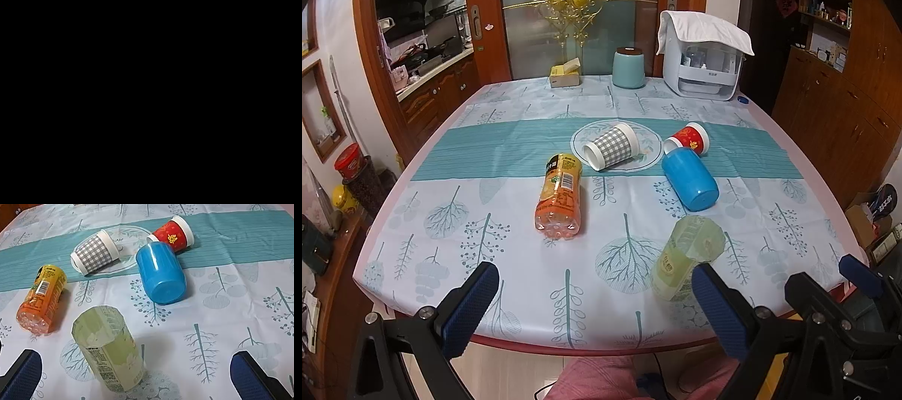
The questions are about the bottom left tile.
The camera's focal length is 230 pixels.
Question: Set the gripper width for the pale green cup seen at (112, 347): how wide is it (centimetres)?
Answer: Somewhere near 5.7 centimetres.

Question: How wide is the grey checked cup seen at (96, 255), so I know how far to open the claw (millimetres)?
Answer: Around 91 millimetres, I'd say.

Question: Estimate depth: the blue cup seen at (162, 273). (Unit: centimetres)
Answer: It's 36.2 centimetres away.

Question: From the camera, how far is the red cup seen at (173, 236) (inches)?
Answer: About 17.6 inches.

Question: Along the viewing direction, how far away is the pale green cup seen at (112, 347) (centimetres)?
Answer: About 22.4 centimetres from the camera.

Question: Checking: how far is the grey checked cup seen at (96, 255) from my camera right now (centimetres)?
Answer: Somewhere near 45.8 centimetres.

